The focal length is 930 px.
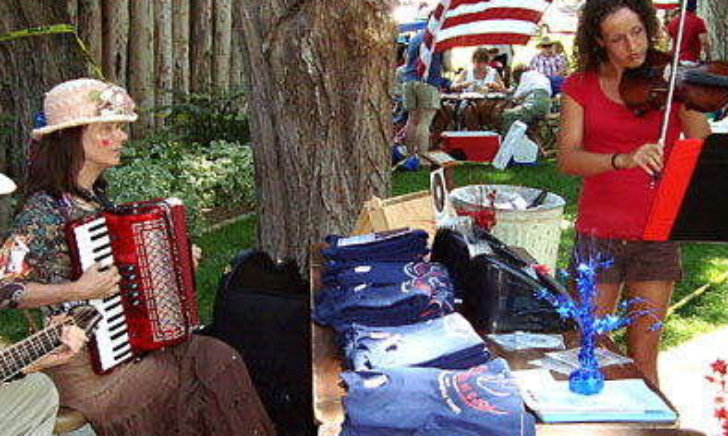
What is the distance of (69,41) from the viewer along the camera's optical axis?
7803 millimetres

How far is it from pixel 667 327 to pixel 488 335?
10.9 ft

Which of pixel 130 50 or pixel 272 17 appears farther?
pixel 130 50

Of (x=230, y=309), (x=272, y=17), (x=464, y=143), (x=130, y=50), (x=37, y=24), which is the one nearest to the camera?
(x=230, y=309)

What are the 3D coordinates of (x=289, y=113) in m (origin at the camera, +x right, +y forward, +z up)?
(-0.42, 5.30, 0.59)

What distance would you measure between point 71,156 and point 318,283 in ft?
3.81

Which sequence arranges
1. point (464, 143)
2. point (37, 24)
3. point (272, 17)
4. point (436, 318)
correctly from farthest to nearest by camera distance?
point (464, 143), point (37, 24), point (272, 17), point (436, 318)

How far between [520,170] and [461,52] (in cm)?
2289

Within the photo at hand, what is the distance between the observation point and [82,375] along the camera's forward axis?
3.73m

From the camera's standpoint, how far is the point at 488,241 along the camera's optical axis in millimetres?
4001

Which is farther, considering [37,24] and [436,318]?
[37,24]

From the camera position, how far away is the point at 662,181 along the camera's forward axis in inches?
119

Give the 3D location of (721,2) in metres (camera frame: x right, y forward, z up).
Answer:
(6.93, 17.85, 4.17)

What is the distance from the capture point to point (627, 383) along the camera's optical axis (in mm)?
3044

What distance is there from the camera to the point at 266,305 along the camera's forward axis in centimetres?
437

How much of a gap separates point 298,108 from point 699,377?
2862 millimetres

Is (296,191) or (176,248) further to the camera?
(296,191)

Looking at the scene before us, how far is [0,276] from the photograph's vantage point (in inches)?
142

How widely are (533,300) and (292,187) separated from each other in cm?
228

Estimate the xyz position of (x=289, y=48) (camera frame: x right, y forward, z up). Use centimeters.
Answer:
(-41, 516, 93)

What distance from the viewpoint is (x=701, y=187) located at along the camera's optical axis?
3017mm

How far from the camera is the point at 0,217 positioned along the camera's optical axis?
297 inches

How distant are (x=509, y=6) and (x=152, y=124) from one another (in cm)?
552
